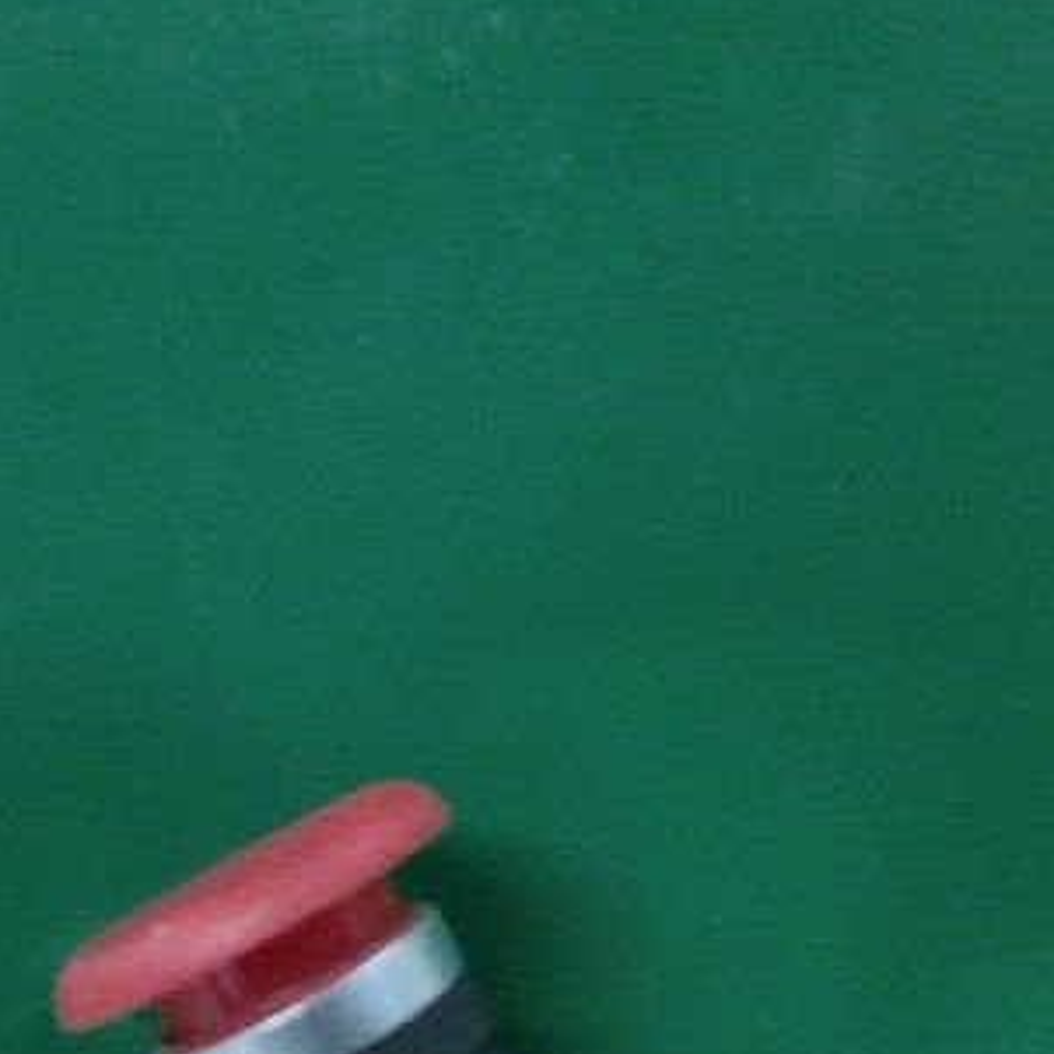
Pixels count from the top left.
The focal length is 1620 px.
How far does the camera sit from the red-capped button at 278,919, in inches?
The red-capped button at 278,919 sits about 5.3 in away.
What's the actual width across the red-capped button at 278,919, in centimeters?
Approximately 1.4 cm.
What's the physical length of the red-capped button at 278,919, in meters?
Around 0.035 m long.
